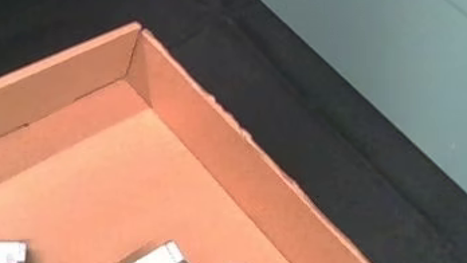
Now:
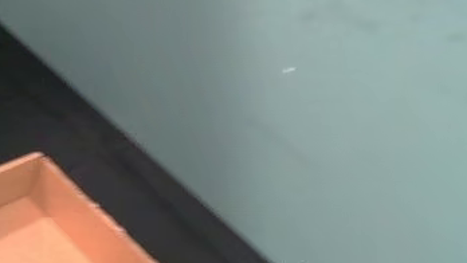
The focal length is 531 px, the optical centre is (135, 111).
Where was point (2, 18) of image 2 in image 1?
out of view
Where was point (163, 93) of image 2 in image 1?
out of view
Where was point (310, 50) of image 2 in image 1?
out of view
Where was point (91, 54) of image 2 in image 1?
out of view
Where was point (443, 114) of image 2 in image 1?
out of view
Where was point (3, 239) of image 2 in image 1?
[93, 137]
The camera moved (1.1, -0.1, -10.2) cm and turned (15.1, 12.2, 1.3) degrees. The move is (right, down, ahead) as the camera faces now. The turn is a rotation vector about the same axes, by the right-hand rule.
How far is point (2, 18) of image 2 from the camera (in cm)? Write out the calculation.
Same point in image 1: out of view, so can't triangulate
Depth by eye ~ 99.9 cm
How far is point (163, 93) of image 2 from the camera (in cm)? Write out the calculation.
Same point in image 1: out of view, so can't triangulate
Depth by eye ~ 80.2 cm
